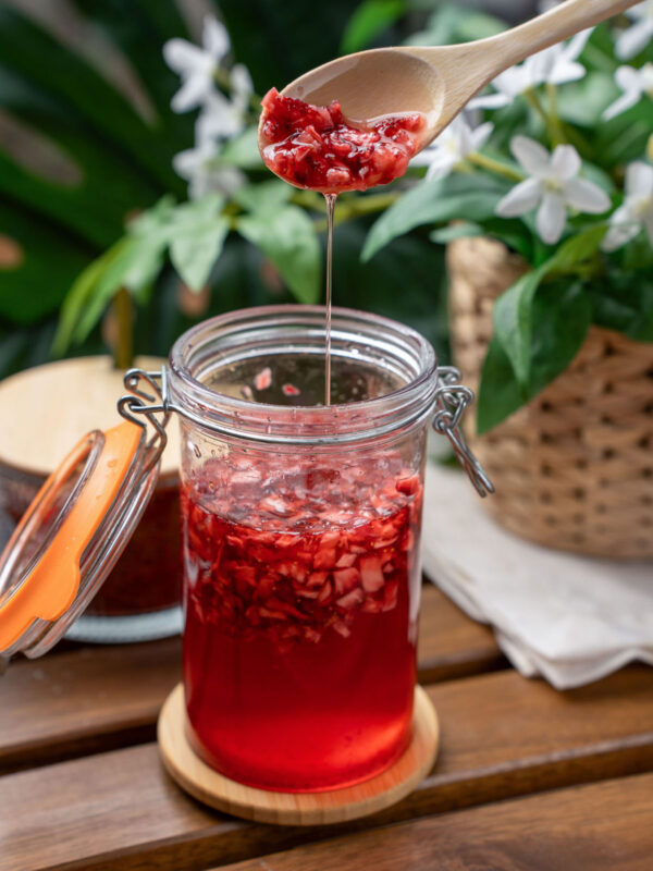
Is the camera more than 100 cm away from the wire bail closure at pixel (441, 418)? (Y/N) N.
how far away is pixel (508, 329) from the camera in this shot
(in cm) No need to be exact. Approximately 58 cm.
depth from camera for the metal clamp at pixel (452, 421)
(in cm) No need to be exact. It's about 54 cm away.
How much distance separates the camera from the round bamboo coaster at pixel (297, 801)? (in cm) No need to be exact. I'd estimate 54 cm.
Pixel (520, 234) or pixel (337, 532): which one is farther away from the camera? I think pixel (520, 234).
Depth of the spoon bowl at pixel (367, 89) from the viewer? (in cm) No need to be exact. 54 cm, roughly.
In the actual world, the spoon bowl at pixel (367, 89) is how far from the metal clamp at pixel (452, 421)? (in cm) No need to be exact. Straight line: 12 cm.
